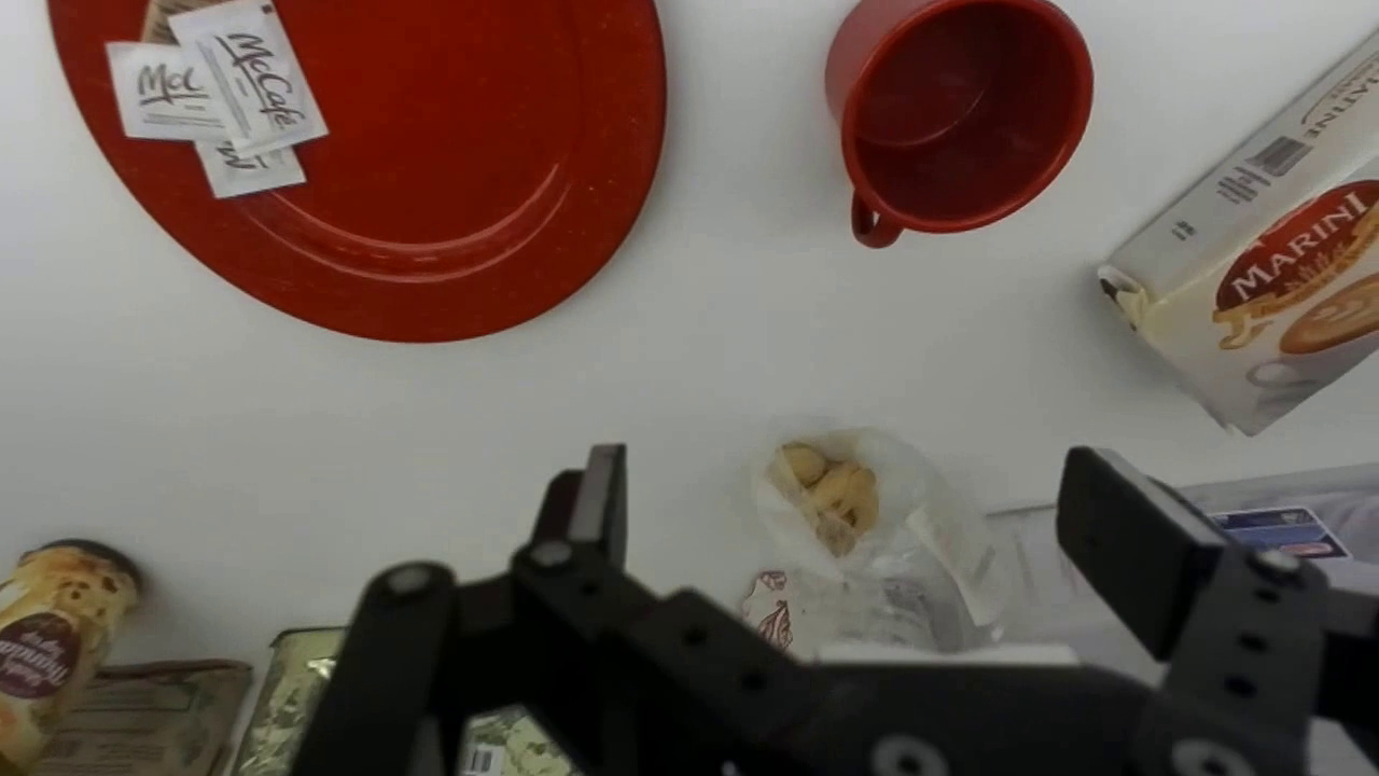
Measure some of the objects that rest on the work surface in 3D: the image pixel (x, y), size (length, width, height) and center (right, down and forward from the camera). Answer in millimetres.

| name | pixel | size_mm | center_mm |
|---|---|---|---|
| clear plastic bag | [927, 539] | [164, 78, 78] | [119, 85, 482] |

